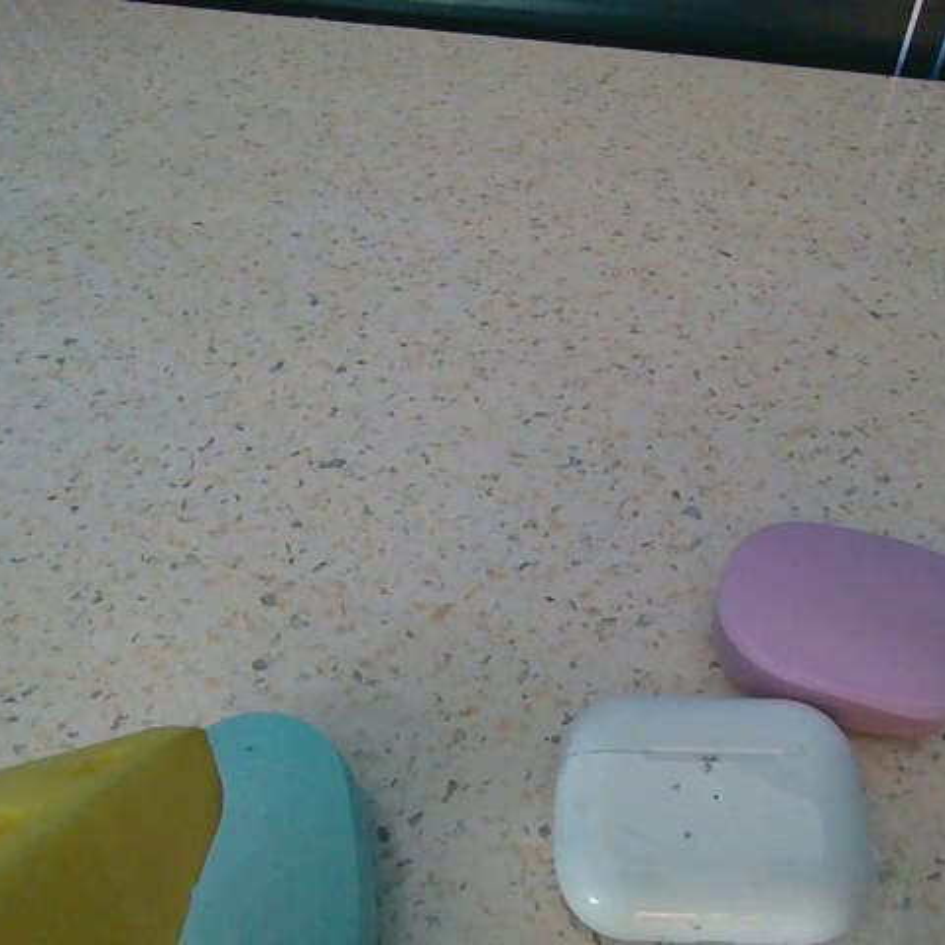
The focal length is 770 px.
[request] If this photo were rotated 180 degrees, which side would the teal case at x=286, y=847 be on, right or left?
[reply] right
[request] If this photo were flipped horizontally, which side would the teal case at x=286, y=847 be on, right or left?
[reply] right
